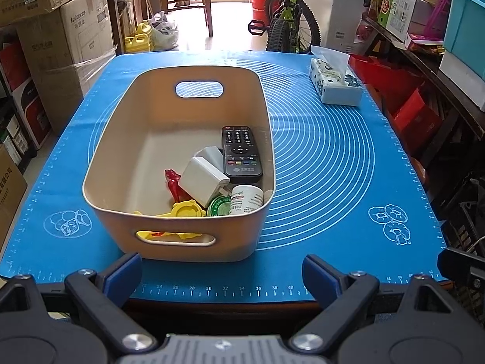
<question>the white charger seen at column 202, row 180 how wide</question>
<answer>The white charger seen at column 202, row 180 measures 5.6 centimeters across.</answer>
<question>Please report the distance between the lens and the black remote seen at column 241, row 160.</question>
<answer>The black remote seen at column 241, row 160 is at a depth of 41.4 centimeters.</answer>
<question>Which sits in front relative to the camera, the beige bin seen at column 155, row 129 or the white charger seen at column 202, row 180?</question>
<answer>In the comparison between the beige bin seen at column 155, row 129 and the white charger seen at column 202, row 180, the closer to the camera is the white charger.</answer>
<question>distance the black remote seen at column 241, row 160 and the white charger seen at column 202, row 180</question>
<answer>The black remote seen at column 241, row 160 and the white charger seen at column 202, row 180 are 7.2 centimeters apart.</answer>
